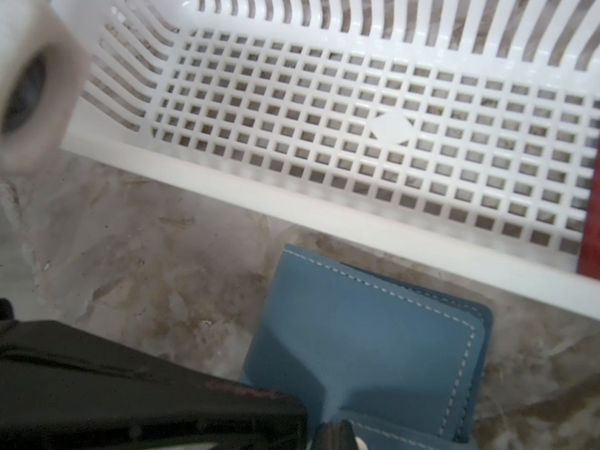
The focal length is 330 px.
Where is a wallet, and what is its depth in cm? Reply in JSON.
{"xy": [369, 349], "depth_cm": 10.7}
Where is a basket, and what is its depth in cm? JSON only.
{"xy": [393, 130], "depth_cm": 13.1}
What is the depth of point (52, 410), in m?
0.063
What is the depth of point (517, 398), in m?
0.110
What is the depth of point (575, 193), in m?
0.115
